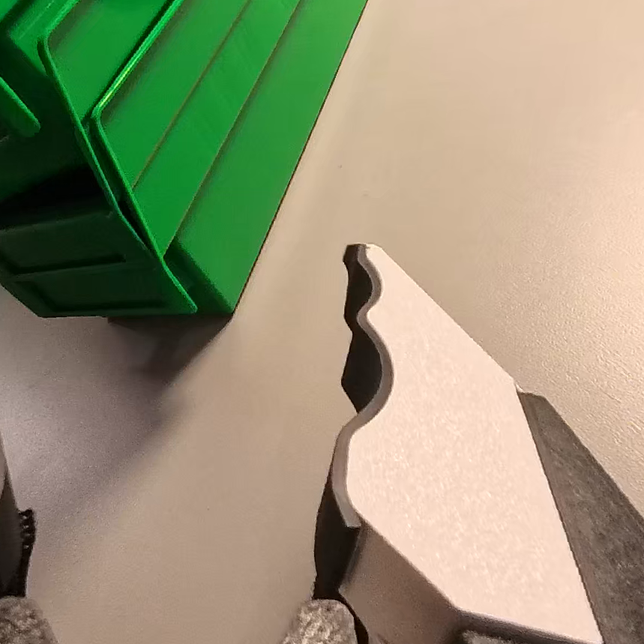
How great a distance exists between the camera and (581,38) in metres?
0.263

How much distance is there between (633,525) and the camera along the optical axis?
8.4 centimetres

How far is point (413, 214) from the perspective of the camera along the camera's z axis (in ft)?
0.785

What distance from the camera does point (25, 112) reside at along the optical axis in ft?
0.503

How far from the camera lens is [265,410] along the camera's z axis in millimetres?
208

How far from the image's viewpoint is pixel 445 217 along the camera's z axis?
23.2 cm

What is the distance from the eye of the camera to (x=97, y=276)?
220 millimetres

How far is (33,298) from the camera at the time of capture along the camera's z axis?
24.4 centimetres
